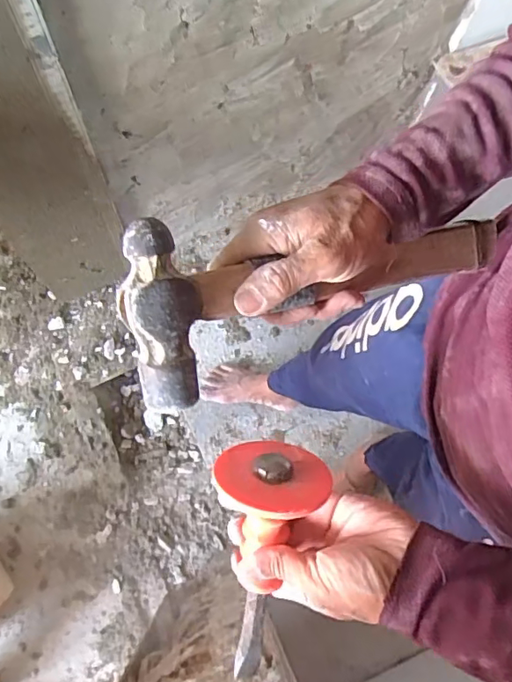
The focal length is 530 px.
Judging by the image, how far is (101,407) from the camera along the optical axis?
1187 mm

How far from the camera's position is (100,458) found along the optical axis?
1143mm

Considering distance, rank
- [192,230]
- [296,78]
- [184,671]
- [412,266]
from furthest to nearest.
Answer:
[192,230], [296,78], [184,671], [412,266]

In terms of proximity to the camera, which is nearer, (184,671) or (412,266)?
(412,266)

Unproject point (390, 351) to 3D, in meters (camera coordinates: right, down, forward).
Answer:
(0.139, 0.011, 0.568)

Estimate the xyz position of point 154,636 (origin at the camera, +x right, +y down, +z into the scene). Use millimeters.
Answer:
(-144, 415, 740)

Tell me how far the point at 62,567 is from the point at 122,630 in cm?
17.9

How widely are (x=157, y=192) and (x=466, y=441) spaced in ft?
2.725

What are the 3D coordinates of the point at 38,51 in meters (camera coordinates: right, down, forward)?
(-0.261, -0.345, 0.611)

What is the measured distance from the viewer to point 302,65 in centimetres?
88.6

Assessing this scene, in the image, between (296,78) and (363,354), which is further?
(296,78)

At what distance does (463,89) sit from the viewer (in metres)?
0.335

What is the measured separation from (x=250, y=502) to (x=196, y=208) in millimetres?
968

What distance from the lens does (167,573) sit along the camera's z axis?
3.659 ft

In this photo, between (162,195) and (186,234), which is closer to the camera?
(162,195)

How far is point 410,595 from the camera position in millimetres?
318

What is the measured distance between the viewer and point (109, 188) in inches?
37.23

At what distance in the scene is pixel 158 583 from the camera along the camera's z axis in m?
1.108

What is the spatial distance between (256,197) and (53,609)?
1.004 m

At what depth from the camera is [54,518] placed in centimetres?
111.9

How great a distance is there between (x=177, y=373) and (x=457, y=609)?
0.209 metres

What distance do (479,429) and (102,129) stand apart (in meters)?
0.705

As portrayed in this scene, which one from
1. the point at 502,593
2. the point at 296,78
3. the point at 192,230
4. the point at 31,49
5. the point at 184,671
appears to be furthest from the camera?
the point at 192,230
